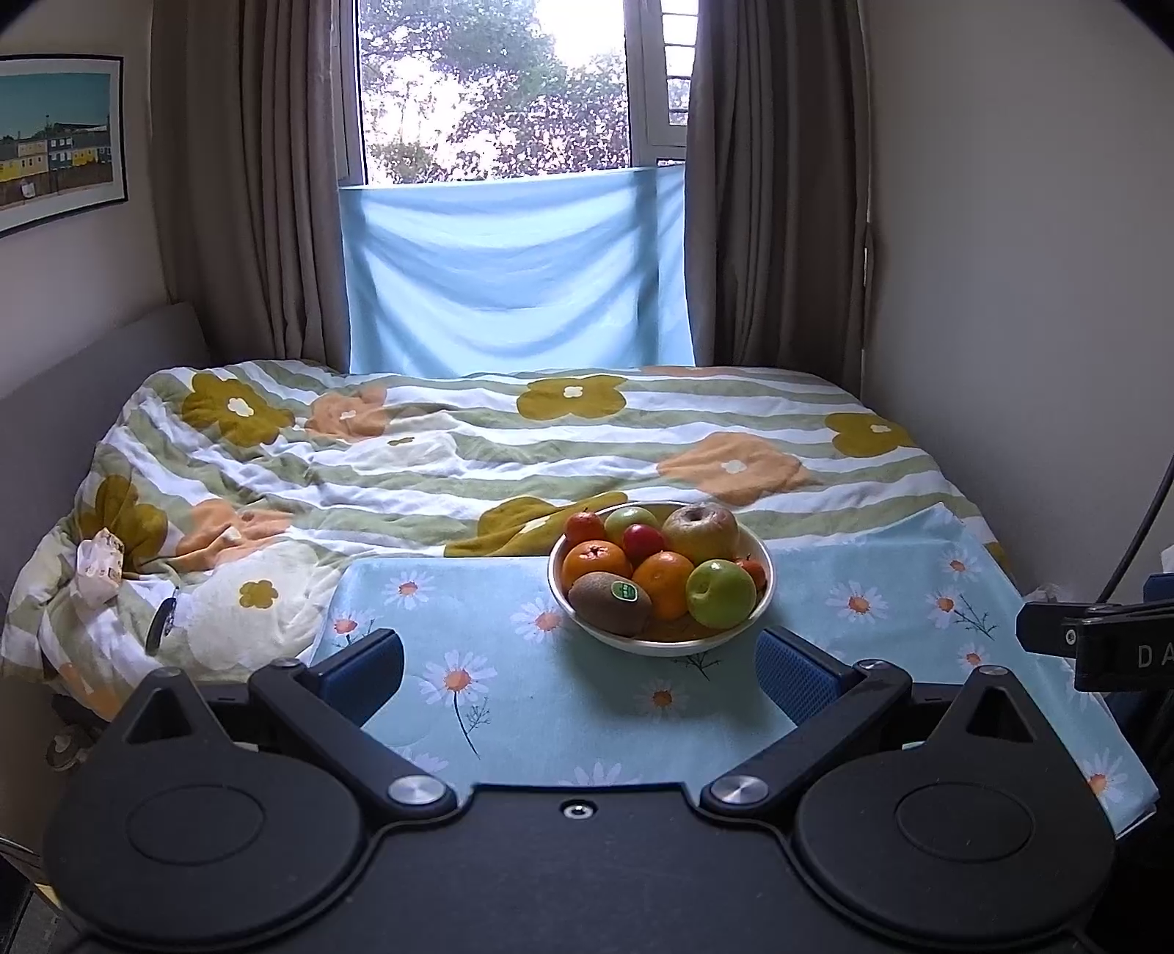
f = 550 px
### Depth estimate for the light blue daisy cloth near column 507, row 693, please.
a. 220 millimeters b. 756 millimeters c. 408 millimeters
c.

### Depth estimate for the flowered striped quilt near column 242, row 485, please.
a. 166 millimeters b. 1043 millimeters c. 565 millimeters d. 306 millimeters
b.

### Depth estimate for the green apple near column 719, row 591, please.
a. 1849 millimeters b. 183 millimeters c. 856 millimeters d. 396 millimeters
d.

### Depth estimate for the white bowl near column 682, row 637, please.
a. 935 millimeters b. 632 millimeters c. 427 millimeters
c.

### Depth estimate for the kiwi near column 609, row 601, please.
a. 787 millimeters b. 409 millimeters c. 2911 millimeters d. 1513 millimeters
b.

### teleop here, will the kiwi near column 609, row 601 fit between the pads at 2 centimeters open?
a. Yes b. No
b.

